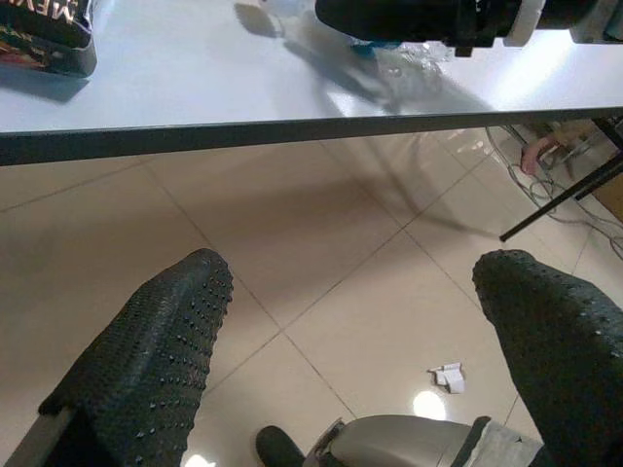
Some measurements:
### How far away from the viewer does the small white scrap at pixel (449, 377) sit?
0.984 m.

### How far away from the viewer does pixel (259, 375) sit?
0.811 m.

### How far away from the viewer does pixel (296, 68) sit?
0.205 m.

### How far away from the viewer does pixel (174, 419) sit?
0.068 m.

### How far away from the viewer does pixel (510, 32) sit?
0.195 m.

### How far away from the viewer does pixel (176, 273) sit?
0.082 m.

